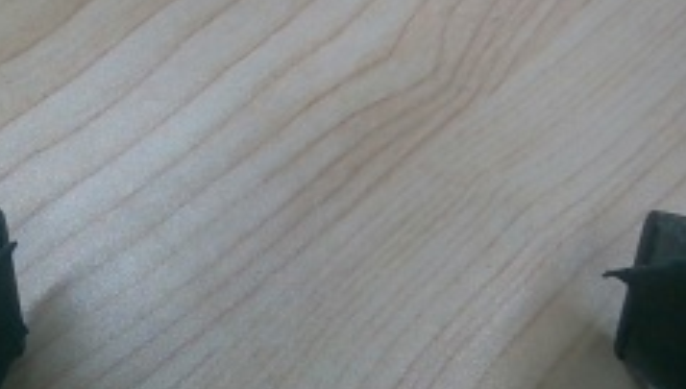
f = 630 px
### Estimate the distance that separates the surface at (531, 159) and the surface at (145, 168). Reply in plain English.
Around 2.6 in.

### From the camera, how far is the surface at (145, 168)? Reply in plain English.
Its depth is about 4.2 in.

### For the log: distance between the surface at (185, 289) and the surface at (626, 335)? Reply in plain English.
I'd say 2.7 in.

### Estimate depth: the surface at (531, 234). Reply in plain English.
Roughly 4.2 in.

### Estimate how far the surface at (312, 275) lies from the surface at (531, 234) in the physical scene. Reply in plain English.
Straight line: 1.5 in.

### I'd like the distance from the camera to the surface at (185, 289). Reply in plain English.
Estimated at 3.8 in.

